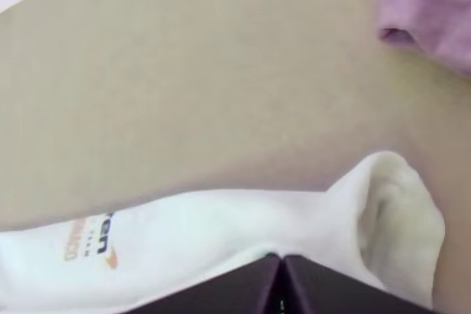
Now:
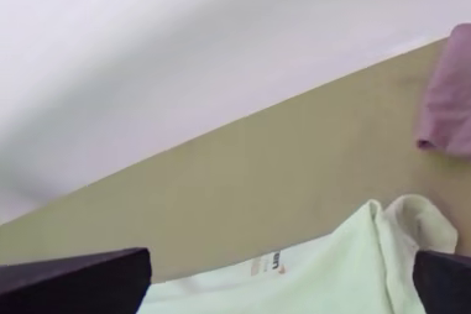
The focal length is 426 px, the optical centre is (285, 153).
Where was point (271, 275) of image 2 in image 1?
[96, 265]
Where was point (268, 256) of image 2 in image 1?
[96, 222]
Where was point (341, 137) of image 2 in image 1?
[233, 5]
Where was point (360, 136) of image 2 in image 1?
[267, 5]
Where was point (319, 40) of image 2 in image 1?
out of view
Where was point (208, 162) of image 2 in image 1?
[25, 41]
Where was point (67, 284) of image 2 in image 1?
on the gripper
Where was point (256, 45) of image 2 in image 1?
out of view
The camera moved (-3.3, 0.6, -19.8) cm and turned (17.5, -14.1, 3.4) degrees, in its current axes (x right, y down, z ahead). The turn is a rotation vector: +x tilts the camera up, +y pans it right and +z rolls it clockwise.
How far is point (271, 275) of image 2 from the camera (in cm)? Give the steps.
Same point in image 1: (96, 265)
Lens distortion: too large to triangulate
Depth ≈ 39.1 cm
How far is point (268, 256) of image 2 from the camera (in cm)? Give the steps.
Same point in image 1: (96, 222)
Lens distortion: too large to triangulate
Depth ≈ 41.9 cm
